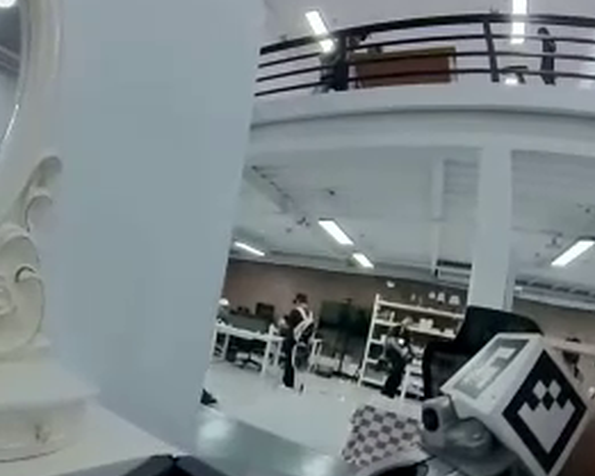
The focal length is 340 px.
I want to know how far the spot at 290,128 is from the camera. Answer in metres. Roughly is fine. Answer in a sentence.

The depth is 3.2 m.

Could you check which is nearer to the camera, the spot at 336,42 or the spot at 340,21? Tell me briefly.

the spot at 336,42

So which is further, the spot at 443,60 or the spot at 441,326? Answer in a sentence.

The spot at 441,326, it's more distant.

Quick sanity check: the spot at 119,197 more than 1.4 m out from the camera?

nope

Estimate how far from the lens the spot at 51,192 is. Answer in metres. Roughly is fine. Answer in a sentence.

It's roughly 0.4 m from the lens.

